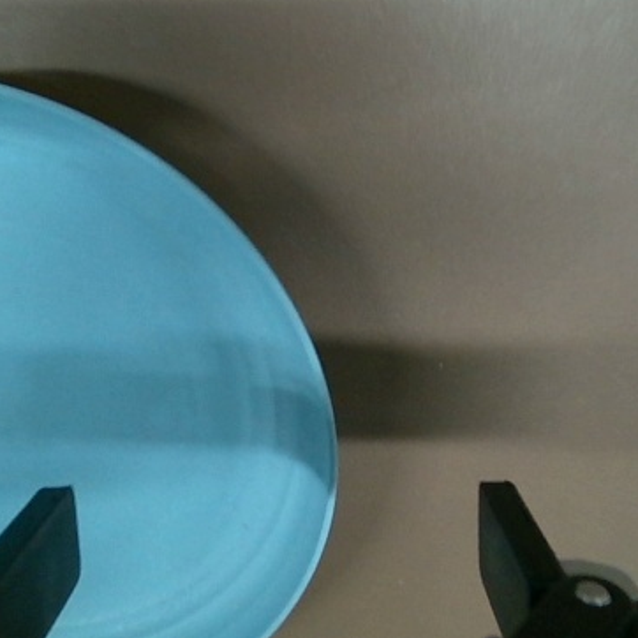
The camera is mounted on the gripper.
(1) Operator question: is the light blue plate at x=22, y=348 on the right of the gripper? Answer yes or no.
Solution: no
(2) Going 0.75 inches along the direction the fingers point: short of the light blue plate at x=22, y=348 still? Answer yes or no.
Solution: yes
